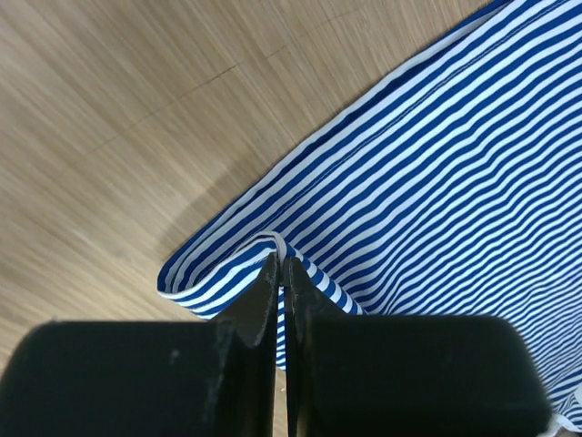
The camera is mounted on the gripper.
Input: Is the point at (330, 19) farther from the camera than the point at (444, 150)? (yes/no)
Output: no
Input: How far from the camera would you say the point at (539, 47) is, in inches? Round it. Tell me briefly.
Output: It's 8 in away.
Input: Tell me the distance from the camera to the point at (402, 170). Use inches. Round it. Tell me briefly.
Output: About 9 in.
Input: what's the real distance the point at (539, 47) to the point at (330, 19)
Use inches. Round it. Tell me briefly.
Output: approx 5 in
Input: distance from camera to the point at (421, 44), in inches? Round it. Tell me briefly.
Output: Estimated at 7 in.
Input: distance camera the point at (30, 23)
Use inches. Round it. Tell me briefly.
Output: 6 in.
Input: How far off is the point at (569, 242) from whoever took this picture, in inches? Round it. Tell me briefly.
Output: It's roughly 12 in from the lens.
